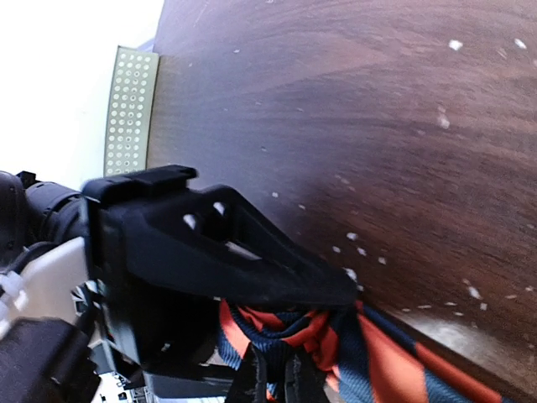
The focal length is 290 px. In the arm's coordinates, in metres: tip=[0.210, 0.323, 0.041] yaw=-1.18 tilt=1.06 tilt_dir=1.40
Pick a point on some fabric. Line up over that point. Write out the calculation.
Fabric: at (372, 363)
Going straight down, the gripper lands at: (277, 352)
Gap right in the image ≈ 0.023 m
Gap up in the image ≈ -0.004 m
Image right, in the arm's axes = (cos(yaw), sin(yaw)) = (cos(-1.18), sin(-1.18)) = (0.381, -0.925)
Image up, in the arm's axes = (-sin(yaw), cos(yaw)) = (0.925, 0.381)
Move = gap right * image right + gap up * image up = 0.023 * (0.381, -0.925) + (-0.004) * (0.925, 0.381) = (0.005, -0.023) m
Goal = tip + move = (0.210, 0.323) + (0.005, -0.023) = (0.215, 0.300) m
Distance to move = sqrt(0.005^2 + (-0.023)^2) = 0.024 m
Lined up before the move (within 0.02 m)? 0.024 >= 0.02, so no
